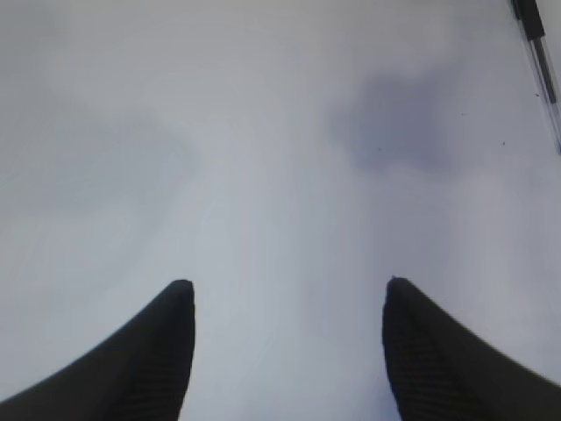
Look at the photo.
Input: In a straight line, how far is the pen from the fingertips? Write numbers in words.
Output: eleven inches
